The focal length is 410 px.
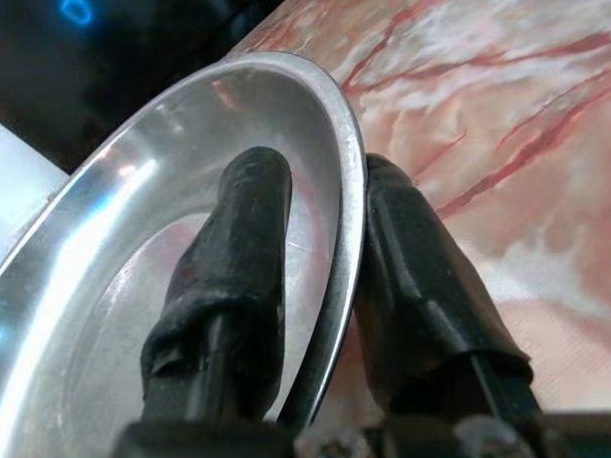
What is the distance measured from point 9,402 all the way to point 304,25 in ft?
1.573

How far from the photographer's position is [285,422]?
0.066 m

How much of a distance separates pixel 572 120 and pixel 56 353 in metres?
0.247

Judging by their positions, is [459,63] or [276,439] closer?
[276,439]

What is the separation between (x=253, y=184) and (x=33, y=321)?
0.178 m

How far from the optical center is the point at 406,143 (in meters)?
0.215

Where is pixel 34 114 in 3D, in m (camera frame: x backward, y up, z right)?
(-0.881, 0.257, -0.605)

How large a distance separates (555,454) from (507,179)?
12.6 cm

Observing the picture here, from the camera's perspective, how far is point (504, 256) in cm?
13.5

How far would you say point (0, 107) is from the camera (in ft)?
2.802

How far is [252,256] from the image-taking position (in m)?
0.062

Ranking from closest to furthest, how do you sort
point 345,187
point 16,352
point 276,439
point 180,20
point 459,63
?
point 276,439 → point 345,187 → point 16,352 → point 459,63 → point 180,20

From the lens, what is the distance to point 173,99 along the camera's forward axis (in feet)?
0.586

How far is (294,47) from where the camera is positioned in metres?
0.466

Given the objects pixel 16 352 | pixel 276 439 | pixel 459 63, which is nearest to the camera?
pixel 276 439

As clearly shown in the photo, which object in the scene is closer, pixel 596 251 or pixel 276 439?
pixel 276 439

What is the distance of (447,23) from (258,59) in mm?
197

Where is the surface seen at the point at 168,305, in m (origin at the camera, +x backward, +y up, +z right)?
(-0.064, -0.012, -0.022)

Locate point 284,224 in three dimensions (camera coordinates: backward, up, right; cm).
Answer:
(-7.2, 0.1, -0.4)

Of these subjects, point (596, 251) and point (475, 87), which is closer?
point (596, 251)

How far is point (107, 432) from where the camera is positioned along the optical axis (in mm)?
144

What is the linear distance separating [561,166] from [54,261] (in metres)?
0.234

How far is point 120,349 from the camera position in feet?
0.544
